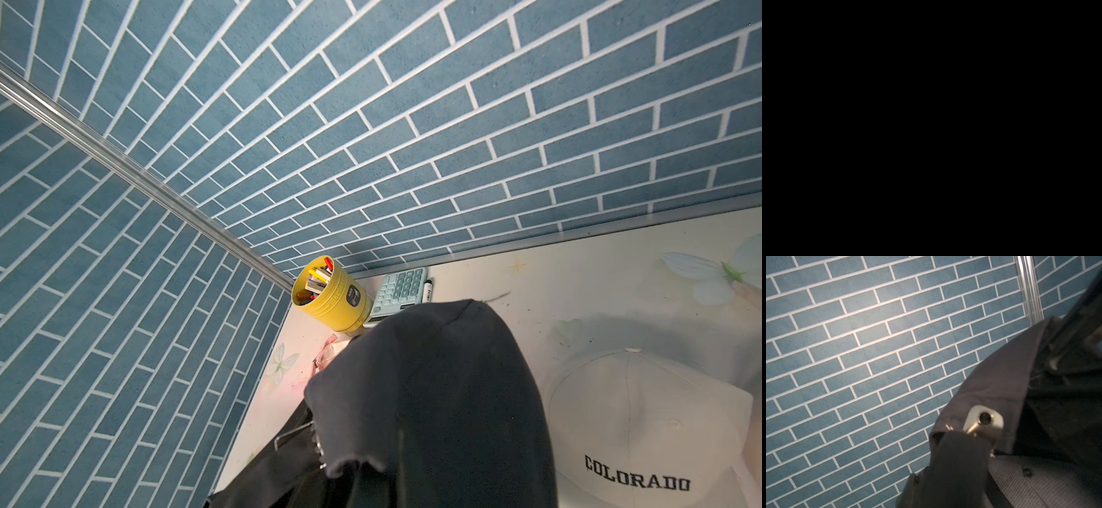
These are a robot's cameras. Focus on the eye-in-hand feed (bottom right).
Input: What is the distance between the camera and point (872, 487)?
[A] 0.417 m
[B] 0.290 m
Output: A
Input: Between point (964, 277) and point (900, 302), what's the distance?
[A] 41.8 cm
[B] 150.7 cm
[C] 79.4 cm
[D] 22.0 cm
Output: D
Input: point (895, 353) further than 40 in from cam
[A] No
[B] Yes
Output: A
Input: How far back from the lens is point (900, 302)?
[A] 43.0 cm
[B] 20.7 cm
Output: A
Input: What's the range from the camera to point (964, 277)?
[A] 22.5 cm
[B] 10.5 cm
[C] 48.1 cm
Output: C
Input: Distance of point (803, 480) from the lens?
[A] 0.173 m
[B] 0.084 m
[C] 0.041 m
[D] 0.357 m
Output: D
